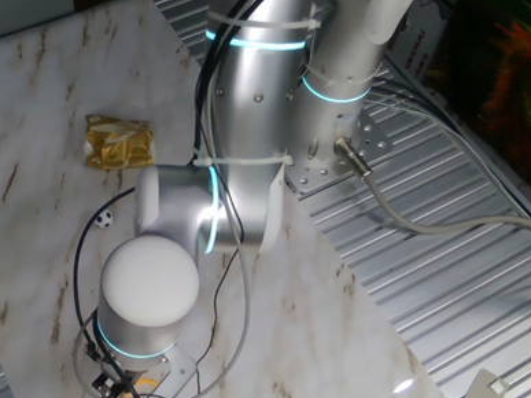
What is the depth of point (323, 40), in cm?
100.8
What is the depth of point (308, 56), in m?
1.062
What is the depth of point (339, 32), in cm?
97.3
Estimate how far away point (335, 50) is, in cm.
99.9
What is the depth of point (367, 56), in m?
1.000
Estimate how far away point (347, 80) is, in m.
1.042
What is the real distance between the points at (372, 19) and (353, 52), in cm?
7.9
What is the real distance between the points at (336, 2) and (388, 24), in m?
0.085
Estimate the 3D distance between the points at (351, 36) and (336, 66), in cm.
6.5
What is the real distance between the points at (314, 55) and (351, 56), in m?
0.066
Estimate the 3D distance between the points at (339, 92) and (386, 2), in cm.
20.3
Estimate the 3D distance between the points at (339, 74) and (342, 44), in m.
0.060
